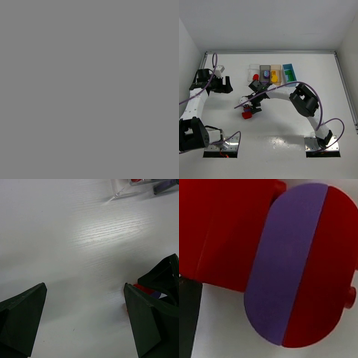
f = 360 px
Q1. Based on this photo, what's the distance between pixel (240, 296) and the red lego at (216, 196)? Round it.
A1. 5 centimeters

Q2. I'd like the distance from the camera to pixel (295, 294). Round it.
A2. 14 centimeters

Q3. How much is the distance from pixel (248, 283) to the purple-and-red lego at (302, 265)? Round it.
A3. 2 centimeters

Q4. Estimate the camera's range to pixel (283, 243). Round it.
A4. 13 centimeters

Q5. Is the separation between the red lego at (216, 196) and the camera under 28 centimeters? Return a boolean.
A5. true

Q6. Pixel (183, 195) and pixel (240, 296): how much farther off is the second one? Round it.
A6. 4 centimeters

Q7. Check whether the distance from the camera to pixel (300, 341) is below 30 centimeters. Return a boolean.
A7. true

